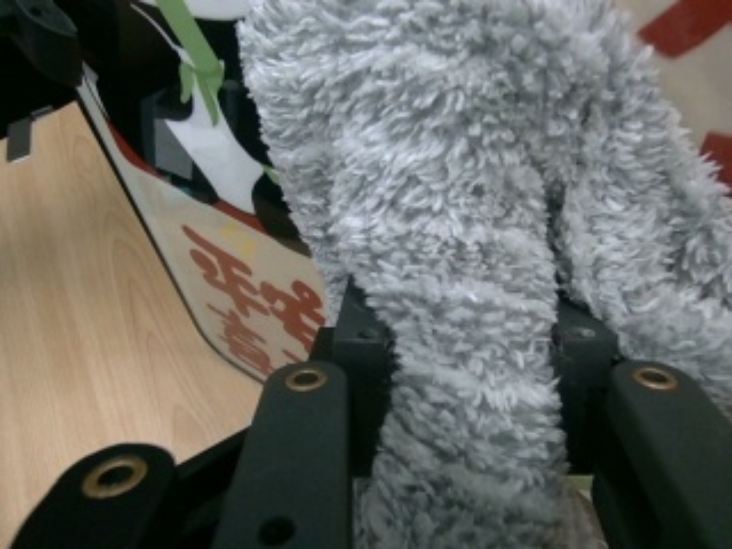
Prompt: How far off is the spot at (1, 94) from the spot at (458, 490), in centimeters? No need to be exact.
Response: 58 centimeters

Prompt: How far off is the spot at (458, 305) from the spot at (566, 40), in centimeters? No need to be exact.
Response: 4 centimeters

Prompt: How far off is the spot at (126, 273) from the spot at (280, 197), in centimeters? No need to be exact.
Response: 26 centimeters

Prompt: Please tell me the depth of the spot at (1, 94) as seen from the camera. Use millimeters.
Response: 493 millimeters

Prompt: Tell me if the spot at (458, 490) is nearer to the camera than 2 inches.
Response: no

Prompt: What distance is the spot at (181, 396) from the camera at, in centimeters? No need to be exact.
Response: 33 centimeters

